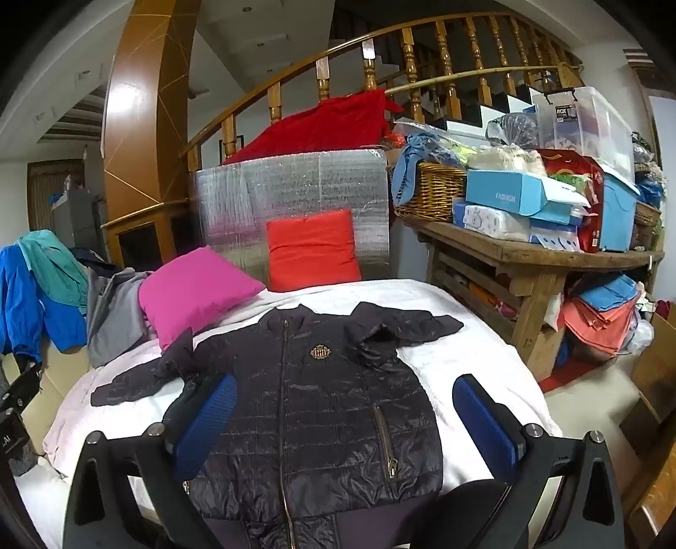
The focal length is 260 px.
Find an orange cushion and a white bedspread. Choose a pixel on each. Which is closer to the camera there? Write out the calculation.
Orange cushion: pixel (313, 248), depth ~ 110.4 cm
White bedspread: pixel (477, 351), depth ~ 57.7 cm
Depths: 57.7 < 110.4
Closer to the camera: white bedspread
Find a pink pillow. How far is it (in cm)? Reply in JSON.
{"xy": [191, 290], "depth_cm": 71.5}
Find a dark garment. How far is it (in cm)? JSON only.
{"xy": [332, 431], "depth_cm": 37.3}
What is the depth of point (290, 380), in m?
0.493
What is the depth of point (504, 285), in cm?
80.0
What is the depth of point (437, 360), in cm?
55.7
